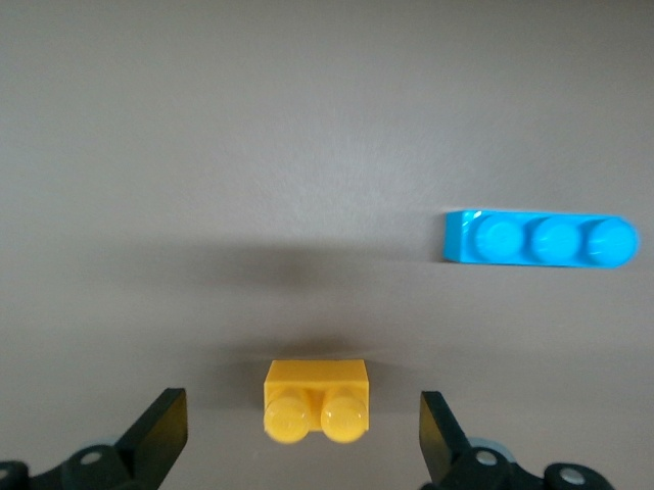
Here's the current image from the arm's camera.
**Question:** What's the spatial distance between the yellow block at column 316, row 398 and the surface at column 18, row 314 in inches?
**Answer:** ~8.0 inches.

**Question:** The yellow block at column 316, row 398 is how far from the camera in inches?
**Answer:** ~9.1 inches.

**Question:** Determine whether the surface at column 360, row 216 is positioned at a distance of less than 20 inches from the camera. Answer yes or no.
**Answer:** Yes.

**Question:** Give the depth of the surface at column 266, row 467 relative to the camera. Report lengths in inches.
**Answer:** ~10.6 inches.

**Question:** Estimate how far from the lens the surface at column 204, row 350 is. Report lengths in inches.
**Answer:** ~10.4 inches.

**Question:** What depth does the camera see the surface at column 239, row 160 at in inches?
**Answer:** ~10.0 inches.

